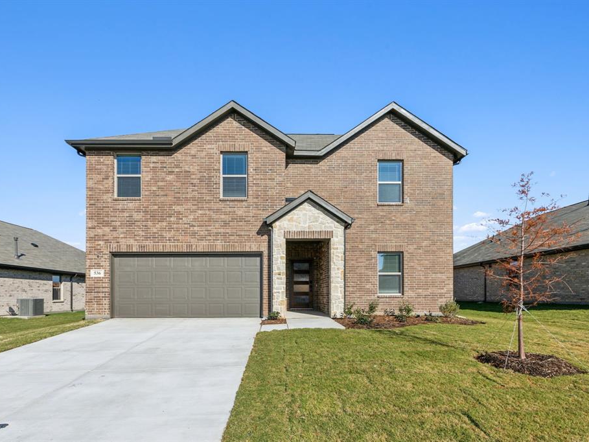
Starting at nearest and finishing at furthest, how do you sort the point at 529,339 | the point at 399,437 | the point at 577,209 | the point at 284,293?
1. the point at 399,437
2. the point at 529,339
3. the point at 284,293
4. the point at 577,209

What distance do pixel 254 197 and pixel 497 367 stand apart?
10.2 m

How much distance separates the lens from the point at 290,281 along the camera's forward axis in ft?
59.5

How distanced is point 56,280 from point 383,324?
24075 mm

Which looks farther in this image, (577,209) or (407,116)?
(577,209)

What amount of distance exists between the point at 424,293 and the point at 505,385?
9918 mm

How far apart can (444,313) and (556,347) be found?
599cm

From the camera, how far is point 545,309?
19836mm

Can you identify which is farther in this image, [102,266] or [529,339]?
[102,266]

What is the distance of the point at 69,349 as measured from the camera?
10012mm

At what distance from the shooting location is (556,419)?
5.63 meters

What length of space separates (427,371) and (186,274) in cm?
1022

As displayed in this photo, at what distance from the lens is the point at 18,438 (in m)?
5.01

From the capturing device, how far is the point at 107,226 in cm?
1543

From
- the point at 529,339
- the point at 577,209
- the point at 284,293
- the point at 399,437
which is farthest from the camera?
the point at 577,209

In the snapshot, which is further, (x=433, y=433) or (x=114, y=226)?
(x=114, y=226)

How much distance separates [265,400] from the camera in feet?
20.5

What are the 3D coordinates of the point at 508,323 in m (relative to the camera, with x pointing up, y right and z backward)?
(-3.77, 7.87, -15.12)

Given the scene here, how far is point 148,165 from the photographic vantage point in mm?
15684

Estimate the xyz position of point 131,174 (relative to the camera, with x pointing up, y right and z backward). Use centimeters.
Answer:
(183, -643, -1570)

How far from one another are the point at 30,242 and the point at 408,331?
28.4 meters

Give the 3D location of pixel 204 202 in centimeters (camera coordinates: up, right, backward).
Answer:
(72, -352, -1564)

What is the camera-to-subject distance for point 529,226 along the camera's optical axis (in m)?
8.45
